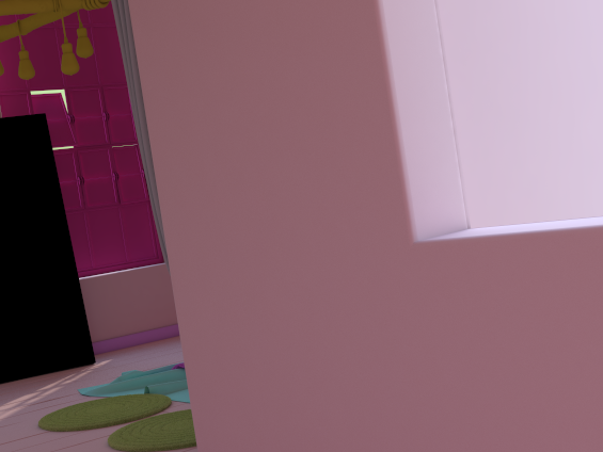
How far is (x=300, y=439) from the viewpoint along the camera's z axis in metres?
3.32

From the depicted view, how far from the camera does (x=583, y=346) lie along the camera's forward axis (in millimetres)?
2371

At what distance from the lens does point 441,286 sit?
2.71 meters

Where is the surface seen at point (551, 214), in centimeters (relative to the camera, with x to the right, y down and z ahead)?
(83, -4, 328)

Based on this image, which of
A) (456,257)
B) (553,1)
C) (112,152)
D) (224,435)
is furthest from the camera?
(112,152)

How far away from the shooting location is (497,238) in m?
2.53

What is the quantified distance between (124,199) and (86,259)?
0.70 meters

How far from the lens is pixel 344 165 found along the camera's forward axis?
296cm

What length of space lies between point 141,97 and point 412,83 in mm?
1496

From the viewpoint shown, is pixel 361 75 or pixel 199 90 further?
pixel 199 90

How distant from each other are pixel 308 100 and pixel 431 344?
2.85ft

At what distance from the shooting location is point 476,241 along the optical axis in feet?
8.49

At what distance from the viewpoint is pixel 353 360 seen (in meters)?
3.05

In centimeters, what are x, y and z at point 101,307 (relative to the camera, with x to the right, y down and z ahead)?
(-183, 75, 856)

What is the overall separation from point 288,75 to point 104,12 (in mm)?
6407

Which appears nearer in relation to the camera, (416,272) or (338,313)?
(416,272)

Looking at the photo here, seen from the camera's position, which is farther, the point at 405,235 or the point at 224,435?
the point at 224,435

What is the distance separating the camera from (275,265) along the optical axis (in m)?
3.30

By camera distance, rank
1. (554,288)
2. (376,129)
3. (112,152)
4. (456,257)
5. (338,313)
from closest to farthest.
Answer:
(554,288) → (456,257) → (376,129) → (338,313) → (112,152)

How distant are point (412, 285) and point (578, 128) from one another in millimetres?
1020

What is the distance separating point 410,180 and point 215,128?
3.18 ft

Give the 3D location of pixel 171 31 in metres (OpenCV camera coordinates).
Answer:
(-0.50, -0.75, 3.63)

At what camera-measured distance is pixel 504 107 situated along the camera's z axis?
10.4 ft
